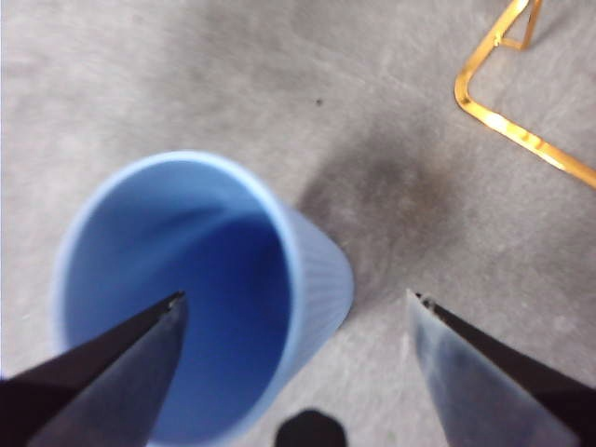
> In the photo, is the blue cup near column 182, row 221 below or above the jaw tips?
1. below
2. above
2
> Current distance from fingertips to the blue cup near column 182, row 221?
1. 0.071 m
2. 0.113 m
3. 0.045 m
1
